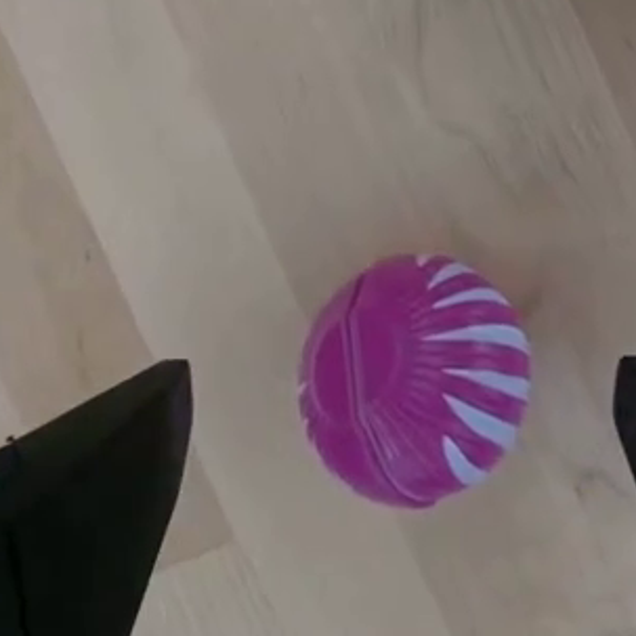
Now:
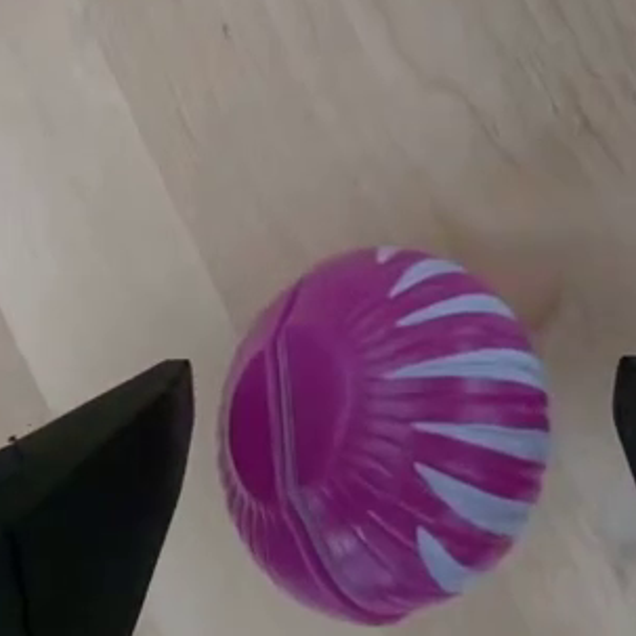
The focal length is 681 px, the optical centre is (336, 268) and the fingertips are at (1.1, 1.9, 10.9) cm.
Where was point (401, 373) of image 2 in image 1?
[433, 337]
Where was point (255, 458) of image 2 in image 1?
[333, 391]
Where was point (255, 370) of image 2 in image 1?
[333, 332]
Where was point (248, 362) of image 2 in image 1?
[329, 326]
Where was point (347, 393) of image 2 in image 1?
[397, 349]
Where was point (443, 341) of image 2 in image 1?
[462, 317]
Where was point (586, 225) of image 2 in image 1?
[561, 239]
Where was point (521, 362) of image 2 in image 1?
[513, 333]
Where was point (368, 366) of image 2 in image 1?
[411, 332]
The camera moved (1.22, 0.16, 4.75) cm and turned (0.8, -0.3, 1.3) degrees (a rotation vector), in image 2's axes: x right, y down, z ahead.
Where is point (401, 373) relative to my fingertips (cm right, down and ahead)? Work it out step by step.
In image 1: (433, 337)
Lens distortion: small
Corrected for the turn = (433, 337) rotated by (-0.8, 0.3, -1.3) degrees = (438, 344)
Parallax in x = 438 - 401 = 37 px
Pixels from centre = 438 - 336 = 102 px
Depth = (focal length × move right - pixels from centre × move ahead) / parallax = (681 × 1.22 - 102 × 4.75) / 37 = (830.82 - 484.5) / 37 = 346.32 / 37 = 9.4 cm
Right of the camera = (x - centre x) × depth / focal length = (401 - 336) × 9.4 / 681 = 0.9 cm
Down from the camera = (y - centre y) × depth / focal length = (373 - 268) × 9.4 / 681 = 1.4 cm
Offset = (right, down, depth) - fingertips = (0.9, 1.4, 9.4) - (1.1, 1.9, 10.9) = (-0.2, -0.5, -1.5) cm
Would closing now pinch that exact spot? yes
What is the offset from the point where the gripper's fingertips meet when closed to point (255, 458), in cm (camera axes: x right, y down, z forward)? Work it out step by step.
In image 1: (333, 391)
Lens distortion: small
Corrected for the turn = (333, 391) rotated by (-0.8, 0.3, -1.3) degrees = (339, 401)
Parallax in x = 339 - 255 = 84 px
Pixels from centre = 339 - 336 = 3 px
Depth = (focal length × move right - pixels from centre × move ahead) / parallax = (681 × 1.22 - 3 × 4.75) / 84 = (830.82 - 14.25) / 84 = 816.57 / 84 = 9.7 cm
Right of the camera = (x - centre x) × depth / focal length = (255 - 336) × 9.7 / 681 = -1.2 cm
Down from the camera = (y - centre y) × depth / focal length = (458 - 268) × 9.7 / 681 = 2.7 cm
Offset = (right, down, depth) - fingertips = (-1.2, 2.7, 9.7) - (1.1, 1.9, 10.9) = (-2.3, 0.8, -1.2) cm
Would closing now pinch that exact spot? maybe
